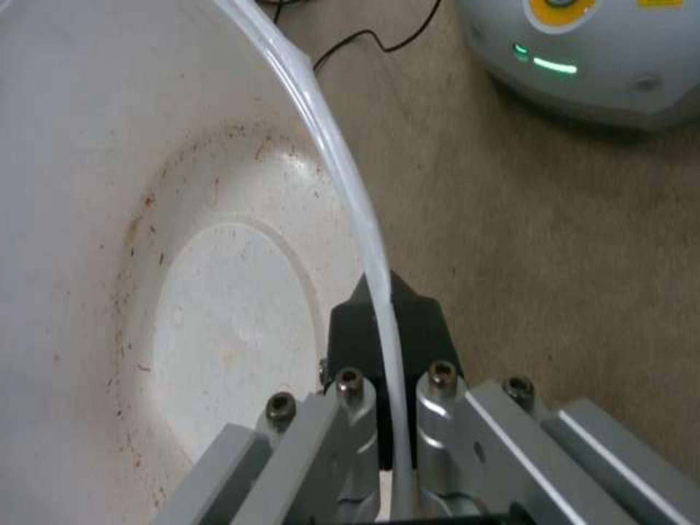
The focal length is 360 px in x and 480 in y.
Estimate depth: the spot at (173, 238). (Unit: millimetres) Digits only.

205

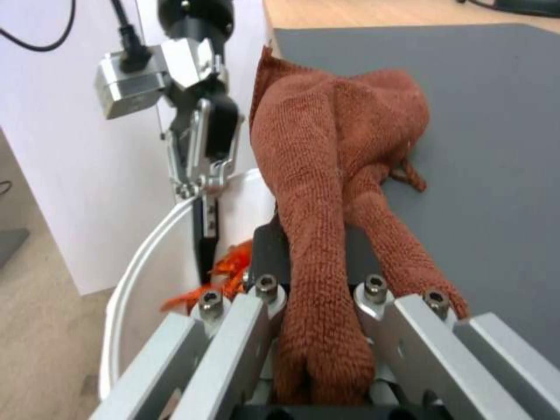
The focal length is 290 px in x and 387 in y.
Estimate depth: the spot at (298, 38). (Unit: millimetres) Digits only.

371

